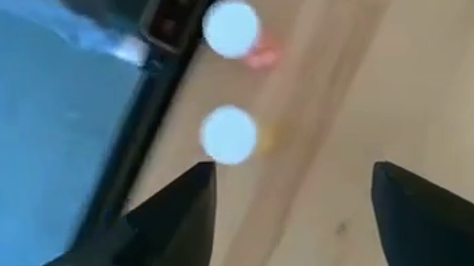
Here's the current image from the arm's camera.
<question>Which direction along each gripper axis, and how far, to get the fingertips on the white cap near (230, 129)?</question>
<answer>left by 2.1 centimetres; down by 2.8 centimetres; forward by 9.3 centimetres</answer>
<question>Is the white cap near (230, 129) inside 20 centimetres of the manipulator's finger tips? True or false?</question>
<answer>true</answer>
